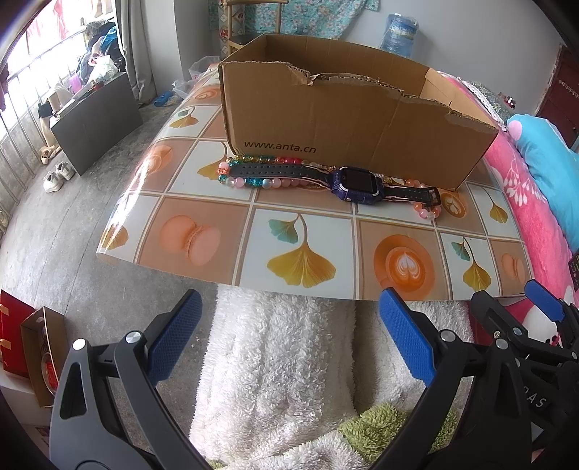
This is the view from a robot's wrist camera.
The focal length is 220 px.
Q: How far is the white fluffy cover at x=282, y=362 from me, looking through this camera? Reply in plain English.
A: Looks like 151 mm.
Q: Is the open cardboard box at x=344, y=119 nearer the camera than the surface at x=183, y=284, or is it the reverse? Reply in plain English.
A: I'd say the open cardboard box at x=344, y=119.
Q: If I drew a straight line from the mat at x=203, y=203 to the white fluffy cover at x=282, y=362, how long would it be? Reply in plain English.
A: Best guess: 161 mm.
Q: At what distance from the camera does the surface at x=417, y=90 appear? Reply in plain English.
A: That's 309 mm.
